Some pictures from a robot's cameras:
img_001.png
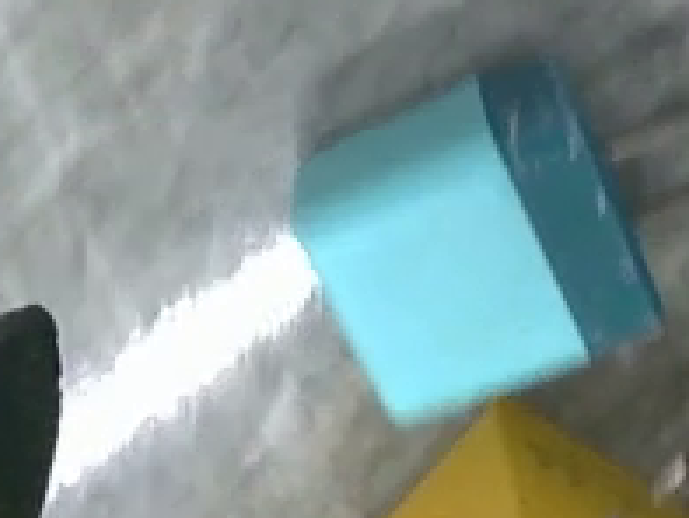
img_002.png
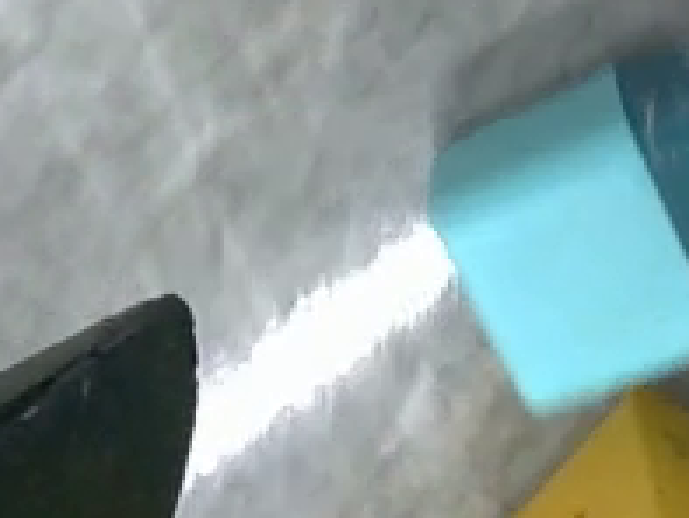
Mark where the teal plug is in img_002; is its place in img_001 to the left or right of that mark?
left
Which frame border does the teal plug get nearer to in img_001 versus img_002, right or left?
left
